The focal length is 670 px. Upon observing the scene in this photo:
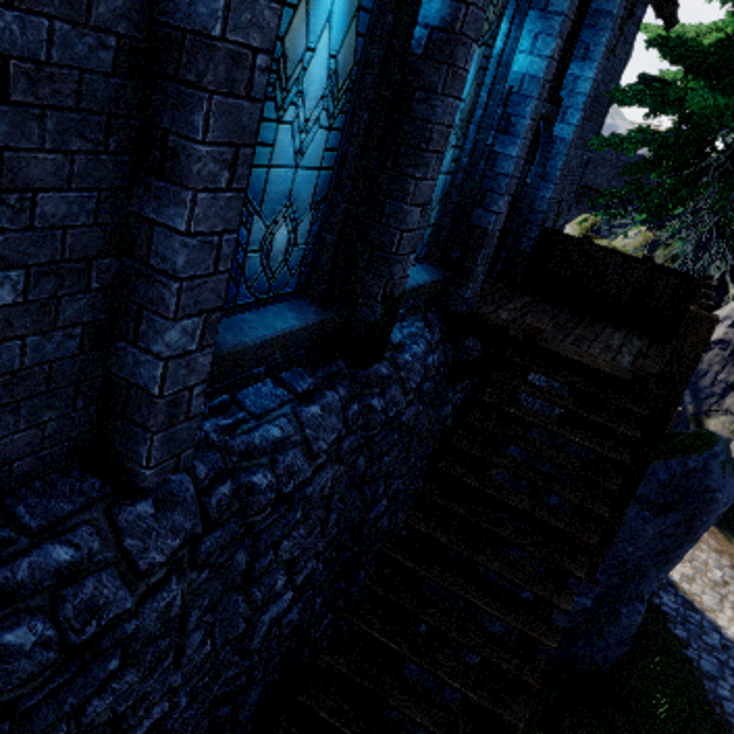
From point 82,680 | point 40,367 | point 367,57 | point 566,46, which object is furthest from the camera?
point 566,46

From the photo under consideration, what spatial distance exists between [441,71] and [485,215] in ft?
10.9

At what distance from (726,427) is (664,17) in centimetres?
1778

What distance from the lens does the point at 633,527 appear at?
1204 cm

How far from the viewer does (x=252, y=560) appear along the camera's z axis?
542 centimetres

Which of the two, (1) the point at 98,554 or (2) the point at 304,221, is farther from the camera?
(2) the point at 304,221

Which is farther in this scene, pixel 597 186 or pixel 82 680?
pixel 597 186

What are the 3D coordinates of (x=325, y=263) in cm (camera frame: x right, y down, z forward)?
(-38, -93, 586)

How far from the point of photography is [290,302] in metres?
5.71

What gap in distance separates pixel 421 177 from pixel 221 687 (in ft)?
15.3

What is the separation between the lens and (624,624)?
13.4 metres

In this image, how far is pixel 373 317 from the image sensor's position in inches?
254

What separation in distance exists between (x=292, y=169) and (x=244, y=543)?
9.49 ft

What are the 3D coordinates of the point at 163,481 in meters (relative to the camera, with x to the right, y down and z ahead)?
(-1.33, 0.74, 4.34)

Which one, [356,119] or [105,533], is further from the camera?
[356,119]

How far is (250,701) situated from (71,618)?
9.37 ft

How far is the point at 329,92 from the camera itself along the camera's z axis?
4.96m

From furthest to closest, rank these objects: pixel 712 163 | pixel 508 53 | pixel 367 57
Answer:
pixel 712 163 > pixel 508 53 > pixel 367 57

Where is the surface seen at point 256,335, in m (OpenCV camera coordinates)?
(-0.85, -0.25, 5.06)

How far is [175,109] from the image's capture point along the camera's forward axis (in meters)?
3.27

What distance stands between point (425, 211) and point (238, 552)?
3.48 meters

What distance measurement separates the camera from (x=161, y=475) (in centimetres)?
413

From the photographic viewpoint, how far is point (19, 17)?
2.62m
